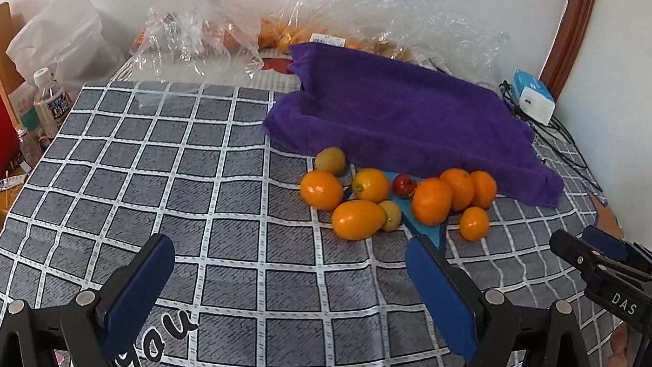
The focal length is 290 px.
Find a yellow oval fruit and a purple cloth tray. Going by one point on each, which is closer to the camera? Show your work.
Yellow oval fruit: pixel (355, 220), depth ≈ 20.3 cm
Purple cloth tray: pixel (394, 115), depth ≈ 34.3 cm
Comparison: 20.3 < 34.3
Answer: yellow oval fruit
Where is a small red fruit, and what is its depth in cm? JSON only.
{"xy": [402, 186], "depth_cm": 24.3}
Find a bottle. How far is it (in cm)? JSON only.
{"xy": [51, 100], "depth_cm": 31.6}
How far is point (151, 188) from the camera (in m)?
0.226
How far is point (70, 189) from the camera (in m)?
0.204
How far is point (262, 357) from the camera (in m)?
0.141
